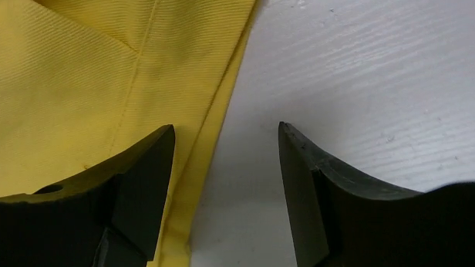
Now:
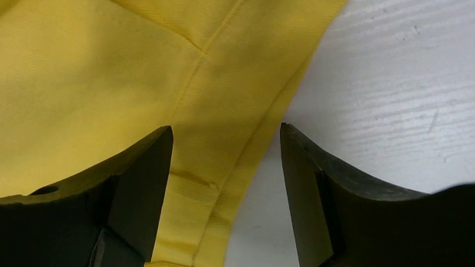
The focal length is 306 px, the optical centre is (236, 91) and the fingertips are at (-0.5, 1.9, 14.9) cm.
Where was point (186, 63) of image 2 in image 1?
[126, 68]
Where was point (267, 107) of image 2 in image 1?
[207, 107]
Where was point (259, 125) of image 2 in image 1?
[202, 127]
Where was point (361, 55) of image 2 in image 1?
[289, 43]
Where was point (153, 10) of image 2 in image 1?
[91, 19]
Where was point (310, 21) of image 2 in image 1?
[231, 12]
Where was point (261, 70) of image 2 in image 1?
[195, 67]
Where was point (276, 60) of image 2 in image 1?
[208, 55]
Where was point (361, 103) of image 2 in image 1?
[299, 91]
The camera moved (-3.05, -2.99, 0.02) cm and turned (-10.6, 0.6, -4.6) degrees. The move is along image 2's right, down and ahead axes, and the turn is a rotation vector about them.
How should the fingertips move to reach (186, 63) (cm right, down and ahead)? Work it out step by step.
Match in image 1: (126, 68)
Lens distortion: small
With the camera's turn undone = (126, 68) rotated by (10.6, -0.6, 4.6) degrees = (123, 0)
Parallax in x = 123 − 186 = -63 px
Pixels from centre = 123 − 236 = -113 px
Depth = (focal length × move right − pixels from centre × move ahead) / parallax = (306 × (-3.05) − (-113) × 0.02) / (-63) = (-933.3 − (-2.26)) / (-63) = -931.04 / (-63) = 14.8 cm
Right of the camera = (x − centre x) × depth / focal length = (186 − 236) × 14.8 / 306 = -2.4 cm
Down from the camera = (y − centre y) × depth / focal length = (63 − 91) × 14.8 / 306 = -1.4 cm
From the fingertips = (right, down, depth) − fingertips = (-2.4, -1.4, 14.8) − (-0.5, 1.9, 14.9) = (-1.9, -3.3, -0.1) cm
Between the fingers? no
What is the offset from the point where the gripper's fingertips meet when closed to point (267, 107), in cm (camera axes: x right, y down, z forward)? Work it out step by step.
Match in image 1: (207, 107)
Lens distortion: small
With the camera's turn undone = (207, 107) rotated by (10.6, -0.6, 4.6) degrees = (205, 48)
Parallax in x = 205 − 267 = -62 px
Pixels from centre = 205 − 236 = -31 px
Depth = (focal length × move right − pixels from centre × move ahead) / parallax = (306 × (-3.05) − (-31) × 0.02) / (-62) = (-933.3 − (-0.62)) / (-62) = -932.68 / (-62) = 15.0 cm
Right of the camera = (x − centre x) × depth / focal length = (267 − 236) × 15.0 / 306 = 1.5 cm
Down from the camera = (y − centre y) × depth / focal length = (107 − 91) × 15.0 / 306 = 0.8 cm
From the fingertips = (right, down, depth) − fingertips = (1.5, 0.8, 15.0) − (-0.5, 1.9, 14.9) = (2.0, -1.1, 0.1) cm
Between the fingers? maybe
